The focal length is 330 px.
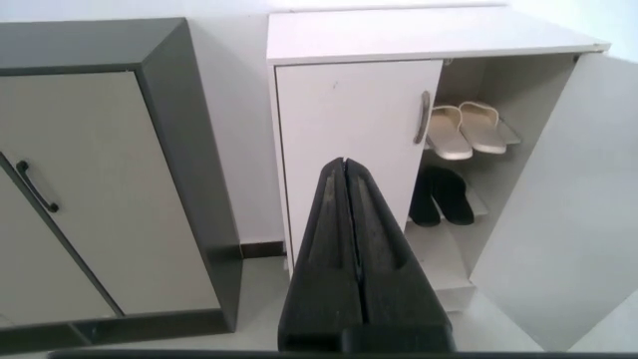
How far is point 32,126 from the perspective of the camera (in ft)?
1.66

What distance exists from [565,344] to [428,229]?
1.469 feet

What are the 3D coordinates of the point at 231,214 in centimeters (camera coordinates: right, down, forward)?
(-27.7, 9.9, 104.1)

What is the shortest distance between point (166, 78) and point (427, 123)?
1.525 feet

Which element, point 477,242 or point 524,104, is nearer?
point 524,104

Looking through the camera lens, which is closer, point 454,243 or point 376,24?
point 376,24

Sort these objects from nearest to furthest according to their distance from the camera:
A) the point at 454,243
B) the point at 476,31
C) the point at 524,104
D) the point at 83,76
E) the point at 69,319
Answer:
the point at 83,76
the point at 476,31
the point at 524,104
the point at 69,319
the point at 454,243

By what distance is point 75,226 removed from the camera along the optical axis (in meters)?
0.65

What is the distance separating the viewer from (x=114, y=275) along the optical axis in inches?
29.58

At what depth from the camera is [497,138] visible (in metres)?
0.70

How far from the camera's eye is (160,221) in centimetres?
66.1

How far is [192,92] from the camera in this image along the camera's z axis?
0.71 metres

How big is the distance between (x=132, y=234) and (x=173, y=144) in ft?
0.77

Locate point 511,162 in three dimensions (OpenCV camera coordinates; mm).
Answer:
(440, -50, 737)

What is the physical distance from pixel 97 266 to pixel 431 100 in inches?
30.77

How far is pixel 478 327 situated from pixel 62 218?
1.10 m

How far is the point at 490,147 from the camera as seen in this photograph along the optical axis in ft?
2.24

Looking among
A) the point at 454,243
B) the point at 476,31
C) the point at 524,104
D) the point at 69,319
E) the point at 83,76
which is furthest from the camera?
the point at 454,243

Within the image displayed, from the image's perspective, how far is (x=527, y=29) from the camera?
59.7 centimetres

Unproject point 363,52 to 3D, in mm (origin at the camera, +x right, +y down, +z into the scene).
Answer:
(69, -201, 498)

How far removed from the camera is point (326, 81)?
0.51 meters

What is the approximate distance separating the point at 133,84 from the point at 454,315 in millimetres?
1022

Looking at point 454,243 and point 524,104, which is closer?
point 524,104
